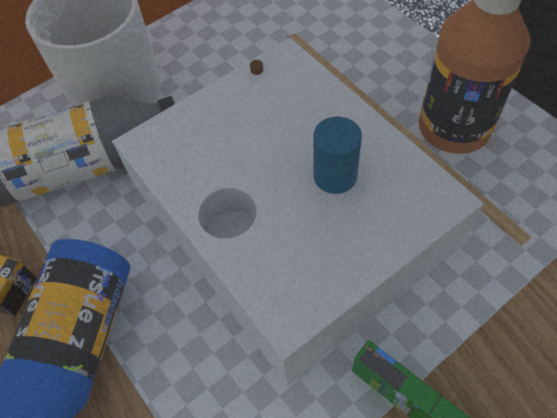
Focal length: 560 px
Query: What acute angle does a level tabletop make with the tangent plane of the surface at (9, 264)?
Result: 1 degree
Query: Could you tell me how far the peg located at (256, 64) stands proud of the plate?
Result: 7 millimetres
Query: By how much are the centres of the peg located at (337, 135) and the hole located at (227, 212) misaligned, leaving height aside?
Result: 81 millimetres
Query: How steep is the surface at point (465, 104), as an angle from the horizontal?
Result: 90 degrees
